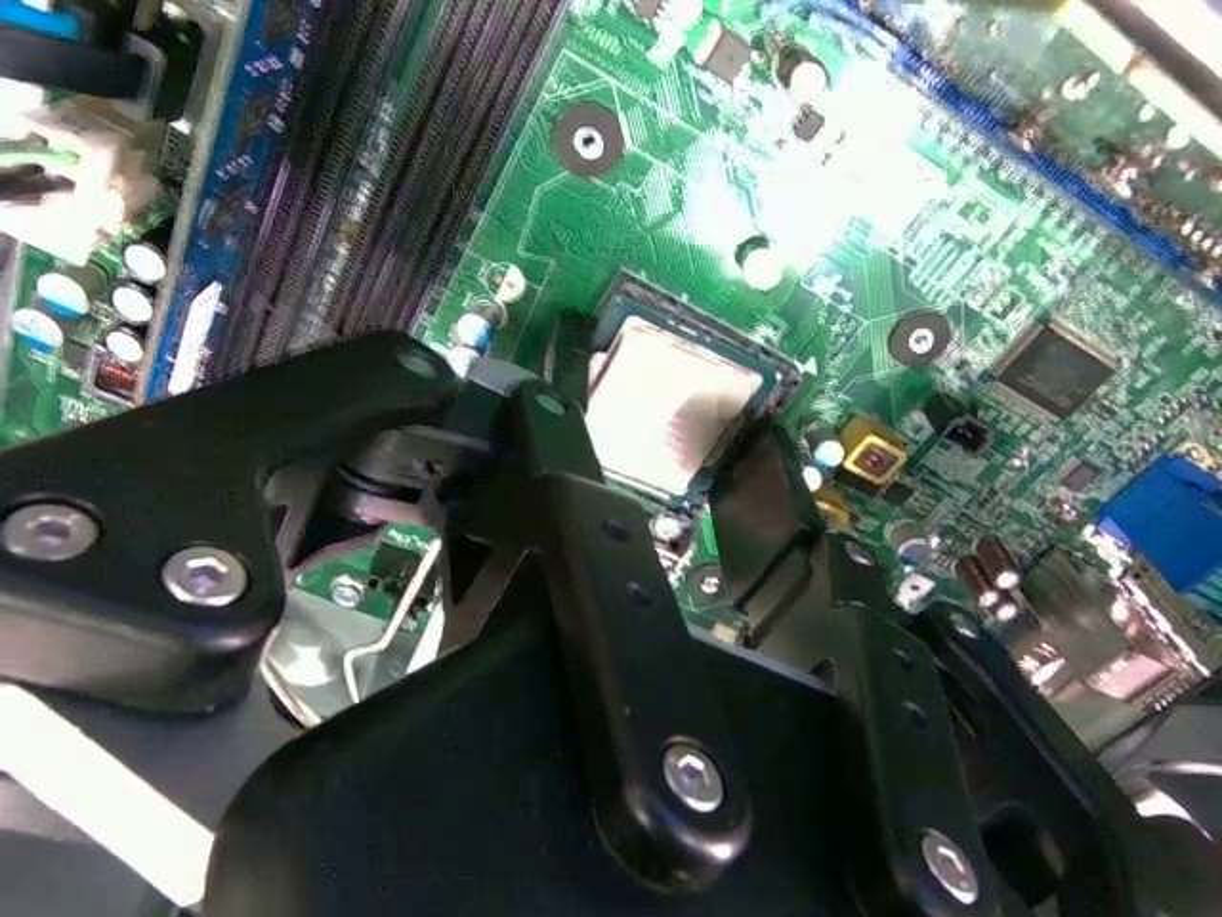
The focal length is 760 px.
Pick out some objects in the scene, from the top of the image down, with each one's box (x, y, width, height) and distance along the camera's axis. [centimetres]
1. green circuit board: [416, 0, 806, 594]; 13.0 cm
2. green circuit board: [874, 0, 348, 279]; 6.9 cm
3. green circuit board: [0, 246, 120, 199]; 15.2 cm

